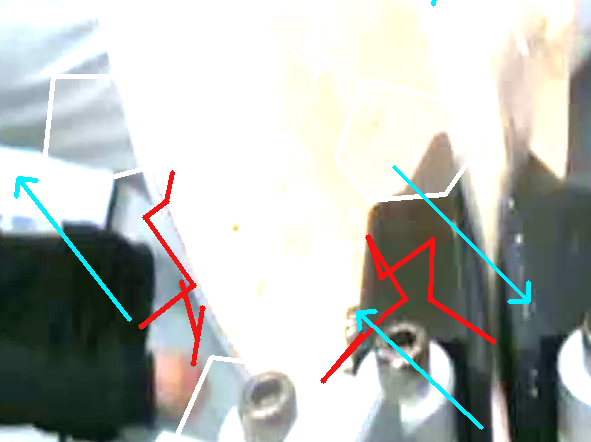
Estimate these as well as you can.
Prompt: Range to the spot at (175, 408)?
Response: Approximately 145.8 cm

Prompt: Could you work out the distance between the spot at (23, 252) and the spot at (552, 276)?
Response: Approximately 151.7 cm

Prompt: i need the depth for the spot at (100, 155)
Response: Approximately 112.6 cm

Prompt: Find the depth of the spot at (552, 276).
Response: Approximately 10.0 cm

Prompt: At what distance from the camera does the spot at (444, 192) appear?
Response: Approximately 12.0 cm

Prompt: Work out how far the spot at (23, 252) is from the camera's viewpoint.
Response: Approximately 150.7 cm

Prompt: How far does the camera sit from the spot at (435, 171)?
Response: Approximately 12.6 cm

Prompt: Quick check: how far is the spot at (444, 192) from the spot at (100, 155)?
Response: Approximately 105.6 cm

